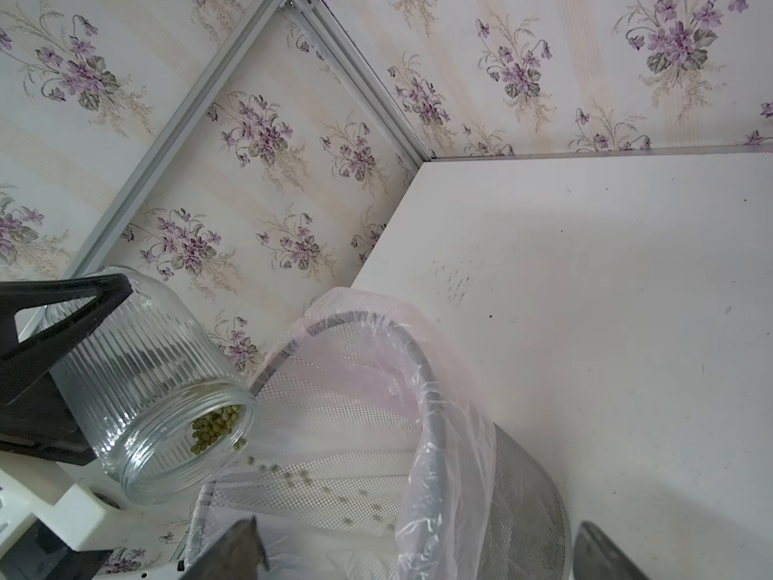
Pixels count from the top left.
Operator: What is the distance that the fingertips are from the wide ribbed jar? (Unit: millimeters) A rough figure will do.
Robot: The wide ribbed jar is 190 mm away.
